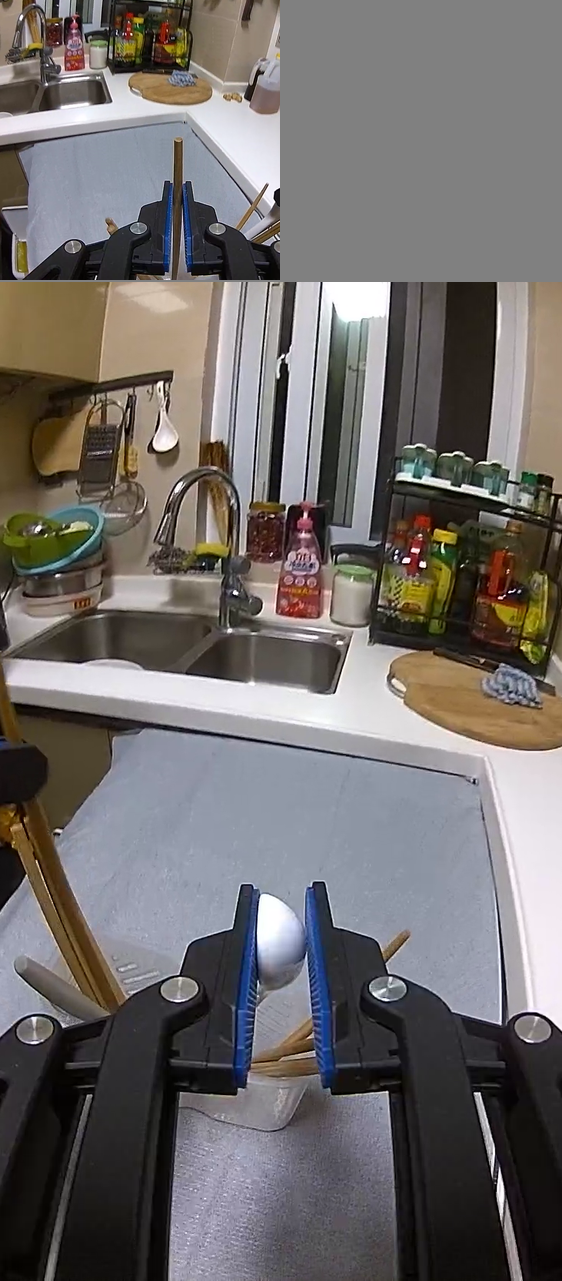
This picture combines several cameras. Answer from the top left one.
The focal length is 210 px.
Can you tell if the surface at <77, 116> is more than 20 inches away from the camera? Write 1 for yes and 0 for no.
1
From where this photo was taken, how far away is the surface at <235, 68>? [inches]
30.4 inches
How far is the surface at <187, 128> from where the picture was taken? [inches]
26.7 inches
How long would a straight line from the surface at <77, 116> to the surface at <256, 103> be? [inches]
25.9 inches
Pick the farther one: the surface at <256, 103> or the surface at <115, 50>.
the surface at <115, 50>
